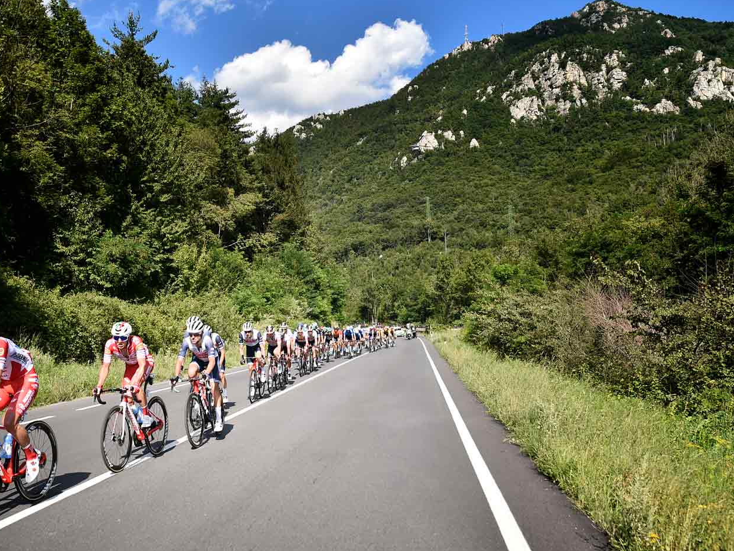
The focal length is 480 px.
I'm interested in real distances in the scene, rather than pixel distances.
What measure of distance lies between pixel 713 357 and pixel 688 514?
21.2 feet

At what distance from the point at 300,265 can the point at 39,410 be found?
38895 mm

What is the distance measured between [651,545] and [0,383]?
5.91m

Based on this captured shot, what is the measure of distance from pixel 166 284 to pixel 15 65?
12.4 metres

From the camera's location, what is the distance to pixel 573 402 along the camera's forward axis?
8530 millimetres

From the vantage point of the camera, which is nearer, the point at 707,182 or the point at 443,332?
the point at 707,182

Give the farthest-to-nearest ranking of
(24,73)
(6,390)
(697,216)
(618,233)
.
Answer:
(618,233) > (697,216) > (24,73) > (6,390)

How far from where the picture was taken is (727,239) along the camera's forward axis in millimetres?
33607

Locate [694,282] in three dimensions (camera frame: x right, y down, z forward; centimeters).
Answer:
(809, 18, 1238)

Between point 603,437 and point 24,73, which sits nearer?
point 603,437

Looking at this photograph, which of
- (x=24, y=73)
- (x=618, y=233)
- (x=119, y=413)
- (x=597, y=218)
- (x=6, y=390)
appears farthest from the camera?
(x=597, y=218)

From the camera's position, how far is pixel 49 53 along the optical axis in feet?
83.2

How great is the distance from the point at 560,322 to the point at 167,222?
21.8 meters

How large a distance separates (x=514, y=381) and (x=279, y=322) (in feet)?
87.8

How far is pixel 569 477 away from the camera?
516 cm

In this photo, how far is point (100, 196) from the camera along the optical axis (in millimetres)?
24752

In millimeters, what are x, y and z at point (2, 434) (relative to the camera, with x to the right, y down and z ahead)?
(-5674, 2478, 7145)

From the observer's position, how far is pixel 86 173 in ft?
81.3

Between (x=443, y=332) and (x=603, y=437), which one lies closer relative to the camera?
(x=603, y=437)

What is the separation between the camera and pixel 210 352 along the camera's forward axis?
7.54m

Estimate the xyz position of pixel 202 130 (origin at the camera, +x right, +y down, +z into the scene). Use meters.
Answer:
(-14.47, -12.67, 41.19)

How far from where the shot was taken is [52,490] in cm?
494

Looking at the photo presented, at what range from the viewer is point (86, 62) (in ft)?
93.4
